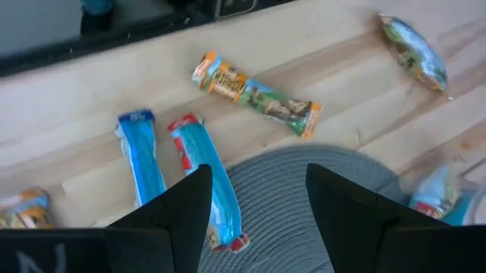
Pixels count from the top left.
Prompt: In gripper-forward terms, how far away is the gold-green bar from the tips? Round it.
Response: 5 inches

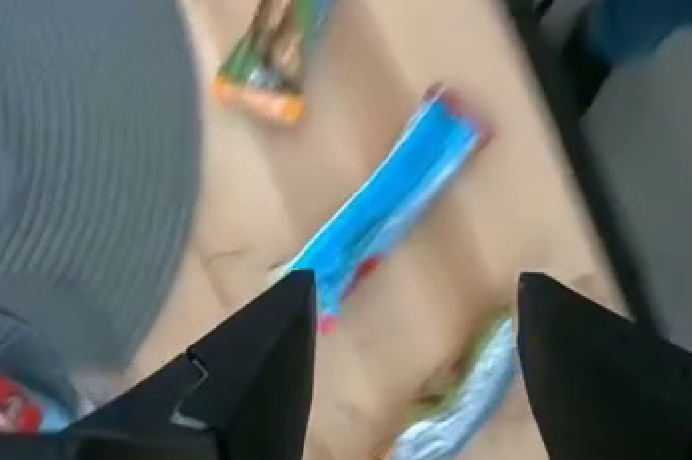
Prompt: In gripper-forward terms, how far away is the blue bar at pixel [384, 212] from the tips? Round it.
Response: 7 inches

